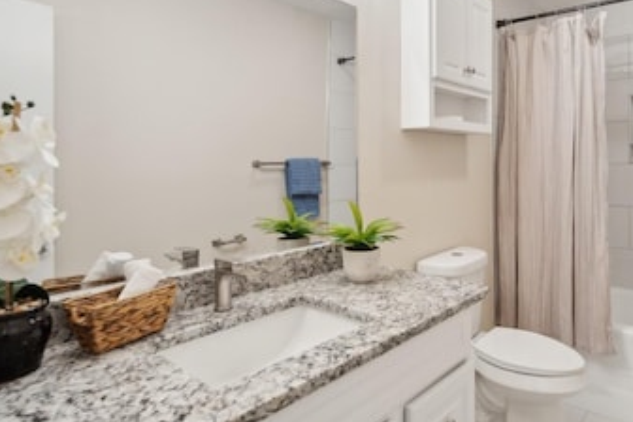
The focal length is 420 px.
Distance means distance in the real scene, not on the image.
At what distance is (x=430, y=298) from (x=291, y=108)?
76cm

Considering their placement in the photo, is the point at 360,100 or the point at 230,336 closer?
the point at 230,336

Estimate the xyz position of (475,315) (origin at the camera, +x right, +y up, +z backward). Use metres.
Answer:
(0.74, -0.47, -1.86)

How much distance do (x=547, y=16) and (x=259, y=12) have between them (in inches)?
69.1

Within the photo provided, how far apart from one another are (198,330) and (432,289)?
0.66 m

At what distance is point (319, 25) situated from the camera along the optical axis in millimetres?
1471

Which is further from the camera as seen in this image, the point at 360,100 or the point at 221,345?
the point at 360,100

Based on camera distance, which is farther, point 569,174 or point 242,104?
point 569,174

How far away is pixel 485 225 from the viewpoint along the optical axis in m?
2.27

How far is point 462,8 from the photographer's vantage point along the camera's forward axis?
1704 mm

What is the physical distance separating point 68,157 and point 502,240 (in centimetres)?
207

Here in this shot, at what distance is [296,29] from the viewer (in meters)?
1.42

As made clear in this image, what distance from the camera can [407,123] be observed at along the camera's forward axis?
5.58 feet

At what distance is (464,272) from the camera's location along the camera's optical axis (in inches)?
71.1

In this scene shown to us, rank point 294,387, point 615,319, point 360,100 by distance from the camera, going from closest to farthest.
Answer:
1. point 294,387
2. point 360,100
3. point 615,319

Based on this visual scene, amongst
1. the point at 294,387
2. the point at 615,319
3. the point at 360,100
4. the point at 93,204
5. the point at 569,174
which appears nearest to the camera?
the point at 294,387

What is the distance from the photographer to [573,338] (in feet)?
6.79

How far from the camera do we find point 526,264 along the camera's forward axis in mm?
2210

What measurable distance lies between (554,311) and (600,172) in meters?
0.80

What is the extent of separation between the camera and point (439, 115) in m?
1.86

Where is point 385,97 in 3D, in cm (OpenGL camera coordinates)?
(30, 47, -165)

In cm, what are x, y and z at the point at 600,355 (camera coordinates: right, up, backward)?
(153, -78, -206)

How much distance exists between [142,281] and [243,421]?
473 millimetres
